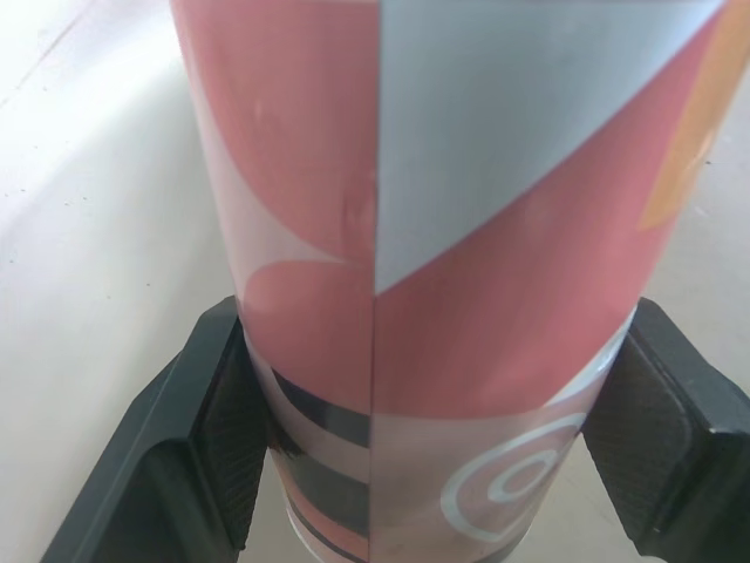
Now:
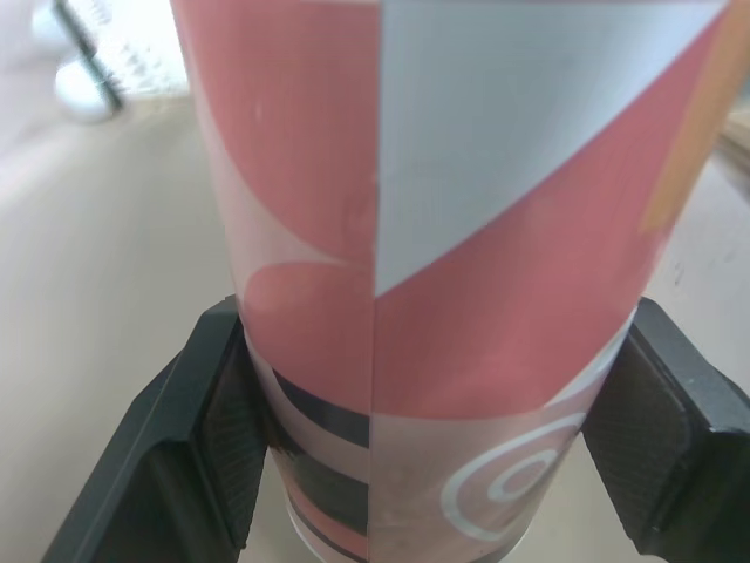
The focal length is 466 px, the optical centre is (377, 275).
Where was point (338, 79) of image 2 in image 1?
moved
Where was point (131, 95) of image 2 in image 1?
out of view
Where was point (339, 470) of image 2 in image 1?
on the gripper
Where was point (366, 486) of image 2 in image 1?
on the gripper
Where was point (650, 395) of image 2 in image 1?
on the gripper
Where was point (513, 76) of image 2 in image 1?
out of view
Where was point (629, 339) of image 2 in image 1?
on the gripper
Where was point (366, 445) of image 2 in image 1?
on the gripper
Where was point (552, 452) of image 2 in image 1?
on the gripper
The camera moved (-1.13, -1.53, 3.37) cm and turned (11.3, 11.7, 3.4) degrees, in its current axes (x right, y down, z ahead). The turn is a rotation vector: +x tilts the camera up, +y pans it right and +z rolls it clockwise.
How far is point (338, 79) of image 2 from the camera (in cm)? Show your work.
Match in image 1: it moved, so can't triangulate
Estimated depth: about 4.3 cm
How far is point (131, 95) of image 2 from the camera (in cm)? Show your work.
Match in image 1: out of view, so can't triangulate
Estimated depth: about 25.2 cm
